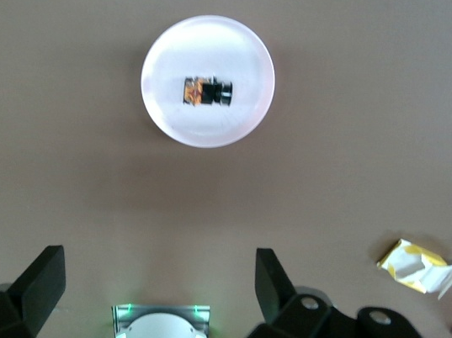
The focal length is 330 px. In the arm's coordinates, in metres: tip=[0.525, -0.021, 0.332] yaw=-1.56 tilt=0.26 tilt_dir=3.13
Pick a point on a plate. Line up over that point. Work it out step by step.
Plate: at (208, 47)
Going straight down, the gripper lands at: (175, 95)
Gap right in the picture ≈ 0.047 m
Gap up in the picture ≈ 0.067 m
Picture right, in the arm's axes = (cos(yaw), sin(yaw)) = (cos(-1.56), sin(-1.56)) = (0.011, -1.000)
Picture up, in the arm's axes = (-sin(yaw), cos(yaw)) = (1.000, 0.011)
Move = gap right * picture right + gap up * picture up = 0.047 * (0.011, -1.000) + 0.067 * (1.000, 0.011) = (0.068, -0.046) m
Goal = tip + move = (0.525, -0.021) + (0.068, -0.046) = (0.593, -0.067) m
Length of the move = sqrt(0.068^2 + (-0.046)^2) = 0.082 m
Already lined up (within 0.02 m)? 0.082 >= 0.02, so no
